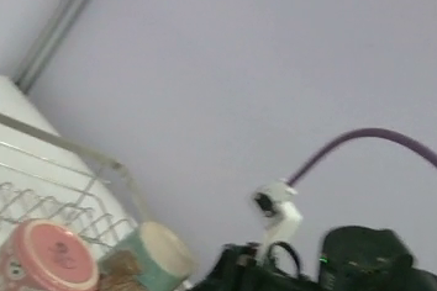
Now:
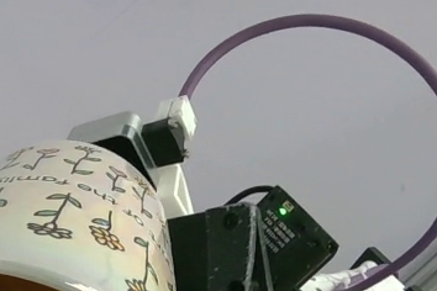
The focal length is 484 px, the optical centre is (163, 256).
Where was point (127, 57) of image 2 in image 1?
[335, 104]
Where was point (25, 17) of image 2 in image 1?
[255, 61]
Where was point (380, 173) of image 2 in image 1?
out of view
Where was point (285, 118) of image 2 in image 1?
out of view
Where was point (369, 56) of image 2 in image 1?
out of view
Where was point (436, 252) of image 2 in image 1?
out of view
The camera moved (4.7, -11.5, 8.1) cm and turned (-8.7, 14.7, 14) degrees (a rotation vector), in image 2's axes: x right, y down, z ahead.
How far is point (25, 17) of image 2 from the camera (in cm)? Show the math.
In image 1: (255, 61)
Lens distortion: small
Corrected for the turn = (255, 61) rotated by (8.7, -14.7, -14) degrees = (70, -32)
Shift in y = -32 − 17 = -49 px
Pixels from centre = -32 − 256 = -288 px
Depth = (focal length × move down − pixels from centre × move ahead) / shift = (484 × (-11.5) − (-288) × 8.1) / (-49) = (-5566 − (-2332.8)) / (-49) = -3233.2 / (-49) = 66.0 cm
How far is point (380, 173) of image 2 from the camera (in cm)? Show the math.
In image 1: out of view, so can't triangulate
Depth ≈ 69.3 cm
